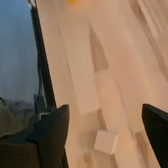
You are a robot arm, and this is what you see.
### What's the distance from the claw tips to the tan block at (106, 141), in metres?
0.179 metres

